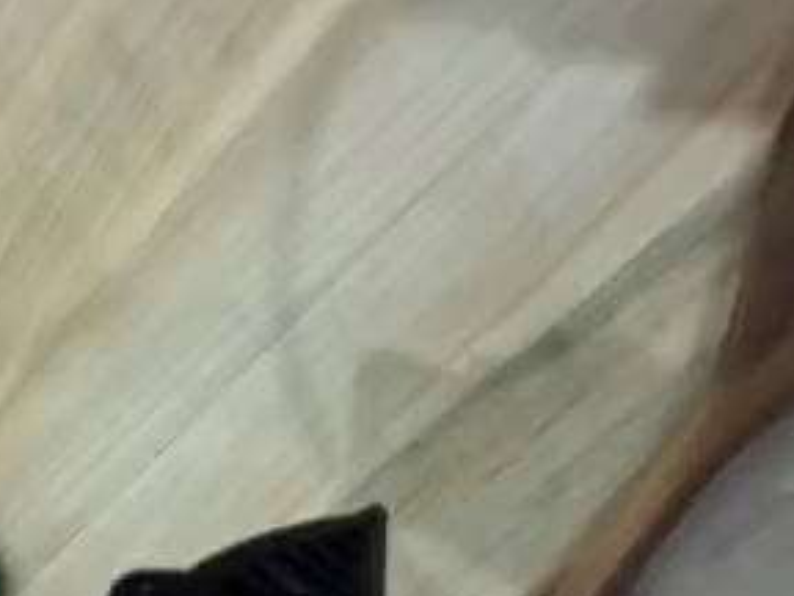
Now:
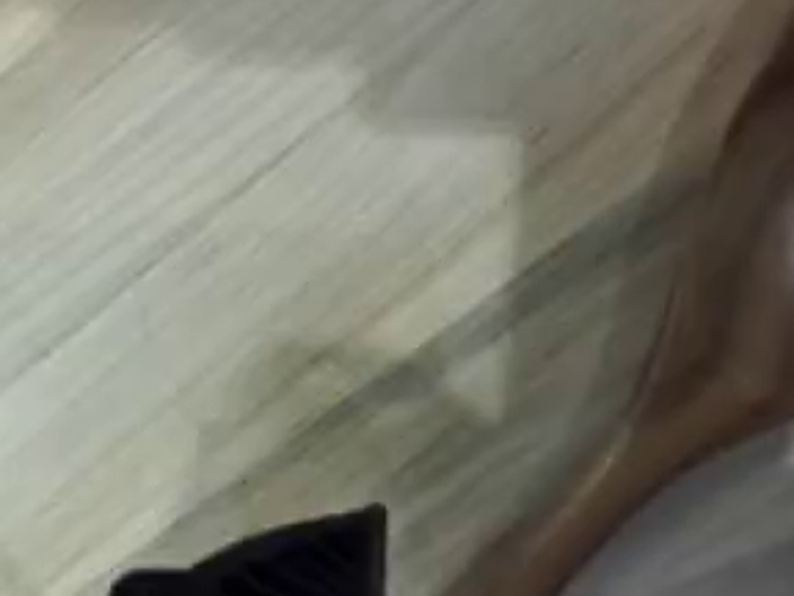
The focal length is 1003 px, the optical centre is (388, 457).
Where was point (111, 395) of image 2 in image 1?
[313, 380]
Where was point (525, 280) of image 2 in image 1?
[629, 269]
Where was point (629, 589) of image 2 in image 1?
[743, 534]
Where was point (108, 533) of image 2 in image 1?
[316, 489]
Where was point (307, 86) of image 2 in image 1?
[449, 129]
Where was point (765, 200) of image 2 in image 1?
out of view
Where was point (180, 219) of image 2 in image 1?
[359, 239]
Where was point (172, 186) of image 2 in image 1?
[352, 214]
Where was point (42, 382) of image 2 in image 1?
[264, 371]
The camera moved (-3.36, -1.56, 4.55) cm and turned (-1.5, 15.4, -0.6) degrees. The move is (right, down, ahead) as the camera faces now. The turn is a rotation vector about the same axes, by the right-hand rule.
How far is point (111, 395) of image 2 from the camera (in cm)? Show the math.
Match in image 1: (313, 380)
Lens distortion: small
With the camera's turn undone = (313, 380) rotated by (1.5, -15.4, 0.6) degrees = (30, 346)
Parallax in x = 30 − 111 = -81 px
Pixels from centre = 30 − 388 = -358 px
Depth = (focal length × move right − pixels from centre × move ahead) ÷ parallax = (1003 × (-3.36) − (-358) × 4.55) ÷ (-81) = (-3370.08 − (-1628.9)) ÷ (-81) = -1741.18 ÷ (-81) = 21.5 cm
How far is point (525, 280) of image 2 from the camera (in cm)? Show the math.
Match in image 1: (629, 269)
Lens distortion: small
With the camera's turn undone = (629, 269) rotated by (1.5, -15.4, 0.6) degrees = (357, 248)
Parallax in x = 357 − 525 = -168 px
Pixels from centre = 357 − 388 = -31 px
Depth = (focal length × move right − pixels from centre × move ahead) ÷ parallax = (1003 × (-3.36) − (-31) × 4.55) ÷ (-168) = (-3370.08 − (-141.05)) ÷ (-168) = -3229.03 ÷ (-168) = 19.2 cm
